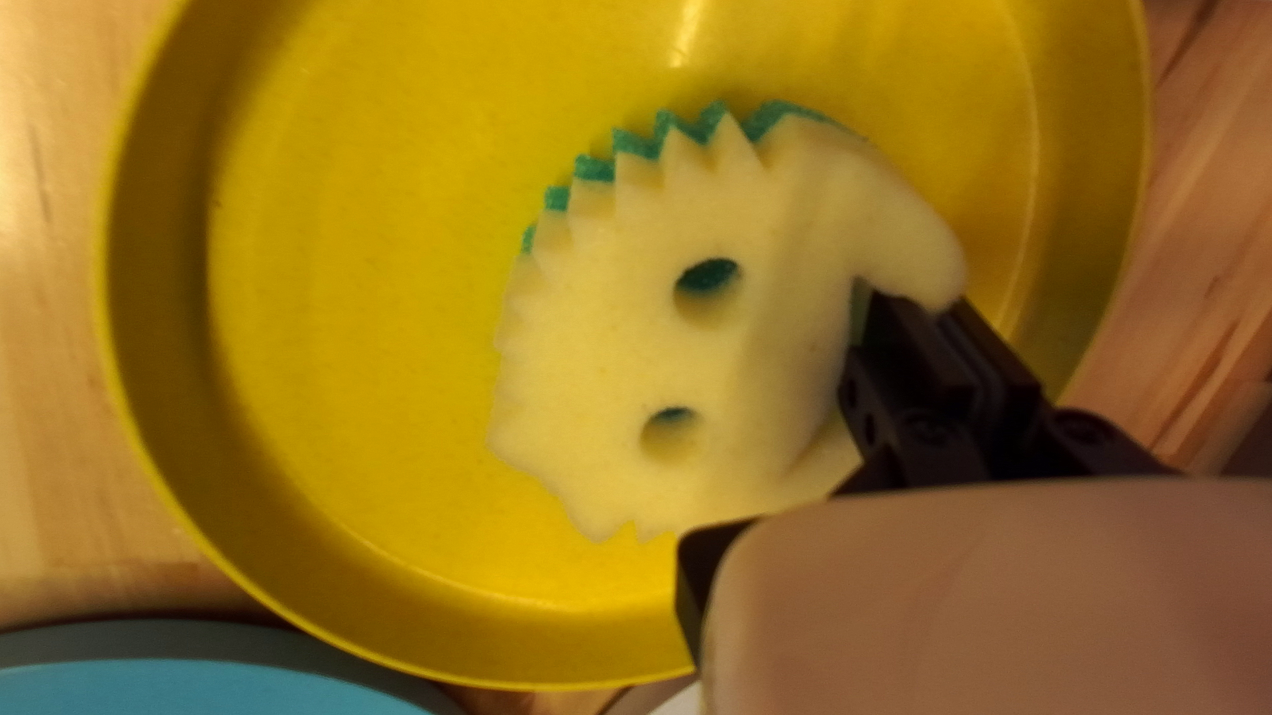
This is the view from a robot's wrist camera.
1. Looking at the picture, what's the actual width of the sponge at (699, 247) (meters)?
approximately 0.074 m
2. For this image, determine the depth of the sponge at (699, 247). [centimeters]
approximately 13.4 cm
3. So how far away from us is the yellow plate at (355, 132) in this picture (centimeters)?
approximately 14.9 cm
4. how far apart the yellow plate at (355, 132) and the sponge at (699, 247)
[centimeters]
approximately 7.8 cm
